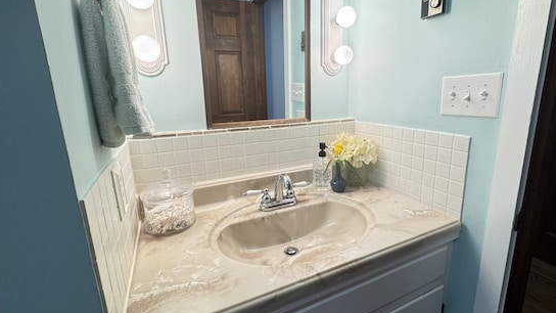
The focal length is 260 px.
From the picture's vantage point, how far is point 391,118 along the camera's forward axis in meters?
1.03

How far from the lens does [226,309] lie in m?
0.55

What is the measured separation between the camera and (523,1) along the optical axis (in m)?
0.59

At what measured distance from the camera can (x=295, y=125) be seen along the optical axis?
115 cm

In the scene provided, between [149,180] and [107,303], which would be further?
[149,180]

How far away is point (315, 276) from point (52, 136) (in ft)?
1.82

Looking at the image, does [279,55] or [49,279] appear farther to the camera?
[279,55]

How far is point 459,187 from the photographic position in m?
0.81

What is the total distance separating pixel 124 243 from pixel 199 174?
42cm

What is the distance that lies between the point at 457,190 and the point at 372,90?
52 centimetres

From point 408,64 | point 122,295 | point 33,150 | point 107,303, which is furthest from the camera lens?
point 408,64

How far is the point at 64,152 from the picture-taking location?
14.5 inches

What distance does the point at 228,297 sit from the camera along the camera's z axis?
0.57 metres

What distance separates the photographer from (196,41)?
3.16ft

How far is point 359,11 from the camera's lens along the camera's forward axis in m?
1.10

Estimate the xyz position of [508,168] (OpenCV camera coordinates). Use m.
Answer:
(0.64, 0.03, 0.68)

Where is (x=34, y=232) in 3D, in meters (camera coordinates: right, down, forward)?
(-0.33, 0.10, 0.38)

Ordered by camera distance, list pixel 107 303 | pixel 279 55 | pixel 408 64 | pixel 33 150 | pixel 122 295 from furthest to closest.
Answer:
pixel 279 55, pixel 408 64, pixel 122 295, pixel 107 303, pixel 33 150

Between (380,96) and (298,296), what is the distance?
0.83 meters

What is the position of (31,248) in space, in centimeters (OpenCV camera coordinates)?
(-33, 12, 38)

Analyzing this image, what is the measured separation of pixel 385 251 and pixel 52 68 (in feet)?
2.55

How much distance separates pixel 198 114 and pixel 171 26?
0.31 metres
